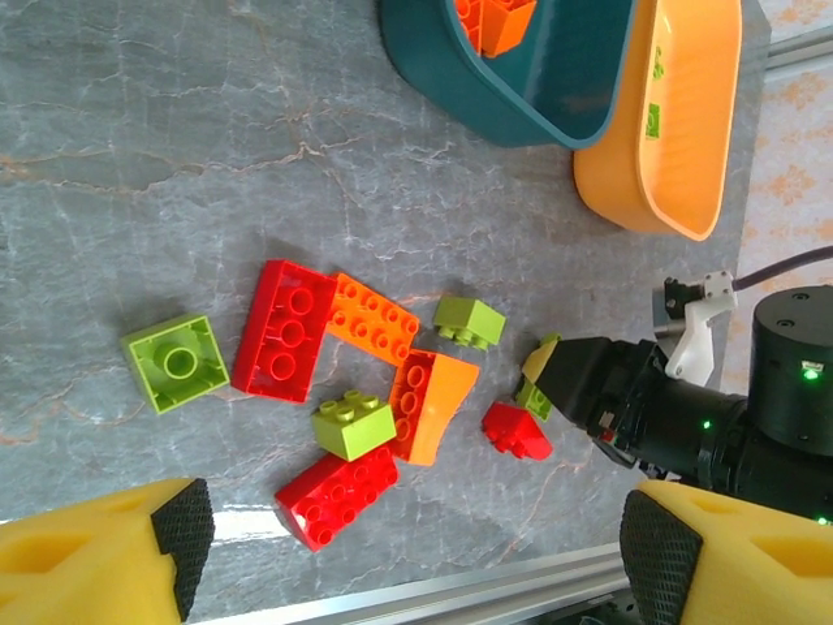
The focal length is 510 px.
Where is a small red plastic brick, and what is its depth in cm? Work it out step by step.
Pixel: (279, 350)
Edges: (266, 396), (301, 267)
Apparent span = sqrt((301 - 266)^2 + (396 - 267)^2) = 134 px
Real span ≈ 6.3 cm
Depth = focal length * real span / apparent span = 510 * 6.3 / 134 = 24.0 cm
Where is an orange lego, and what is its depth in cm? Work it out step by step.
Pixel: (366, 319)
Edges: (355, 346), (380, 296)
Apparent span = sqrt((380 - 355)^2 + (346 - 296)^2) = 56 px
Real span ≈ 3.1 cm
Depth = focal length * real span / apparent span = 510 * 3.1 / 56 = 28.2 cm
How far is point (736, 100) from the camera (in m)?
0.652
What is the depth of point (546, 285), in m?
0.409
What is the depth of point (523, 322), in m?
0.393
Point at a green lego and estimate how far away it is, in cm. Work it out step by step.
Pixel: (175, 358)
Edges: (161, 323), (191, 399)
Apparent span = sqrt((191 - 161)^2 + (399 - 323)^2) = 82 px
Real span ≈ 3.4 cm
Depth = focal length * real span / apparent span = 510 * 3.4 / 82 = 21.1 cm
